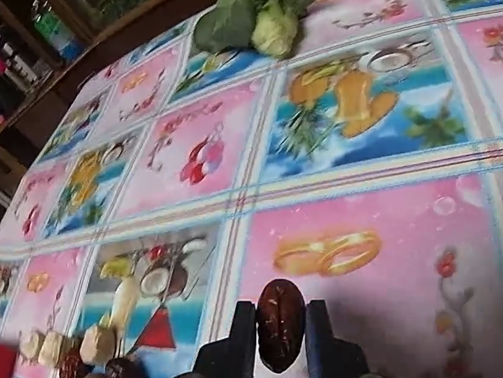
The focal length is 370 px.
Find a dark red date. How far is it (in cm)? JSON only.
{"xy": [280, 333], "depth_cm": 11.4}
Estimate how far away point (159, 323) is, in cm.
19.7
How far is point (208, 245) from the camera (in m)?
0.212
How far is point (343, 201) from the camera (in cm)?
18.5
